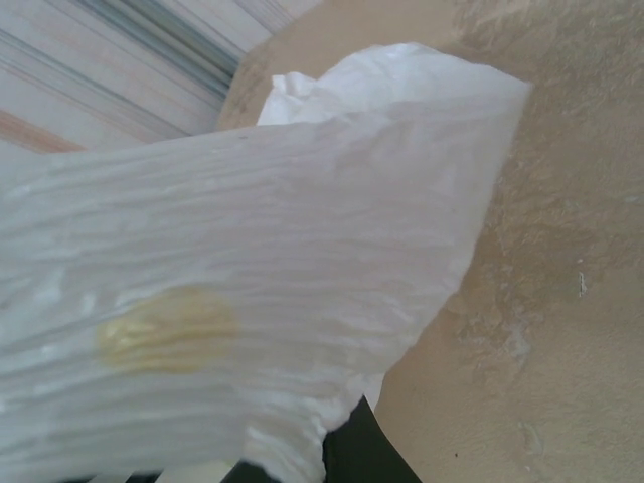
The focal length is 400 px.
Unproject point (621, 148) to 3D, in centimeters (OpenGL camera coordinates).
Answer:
(15.5, 4.6, -20.1)

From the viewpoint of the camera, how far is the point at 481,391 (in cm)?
20.9

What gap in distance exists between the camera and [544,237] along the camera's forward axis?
0.699 ft

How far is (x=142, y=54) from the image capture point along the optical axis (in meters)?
0.652

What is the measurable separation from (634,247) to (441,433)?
0.442 feet

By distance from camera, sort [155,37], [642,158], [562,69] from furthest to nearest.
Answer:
1. [155,37]
2. [562,69]
3. [642,158]

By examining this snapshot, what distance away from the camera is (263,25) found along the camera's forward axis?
612mm

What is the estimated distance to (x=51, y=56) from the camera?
57.4 centimetres

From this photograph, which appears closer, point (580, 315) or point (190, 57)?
point (580, 315)

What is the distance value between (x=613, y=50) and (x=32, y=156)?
0.671 metres

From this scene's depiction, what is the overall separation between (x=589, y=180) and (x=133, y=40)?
2.260 ft

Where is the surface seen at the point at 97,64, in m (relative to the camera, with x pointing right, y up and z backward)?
(-0.346, 0.271, -0.611)

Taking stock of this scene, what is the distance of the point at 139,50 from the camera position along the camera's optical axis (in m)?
0.649

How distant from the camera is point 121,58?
633 millimetres

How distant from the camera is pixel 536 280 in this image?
209 millimetres

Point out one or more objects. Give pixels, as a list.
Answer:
- film (252, 302)

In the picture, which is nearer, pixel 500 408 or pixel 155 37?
pixel 500 408

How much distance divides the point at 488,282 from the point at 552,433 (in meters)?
0.080
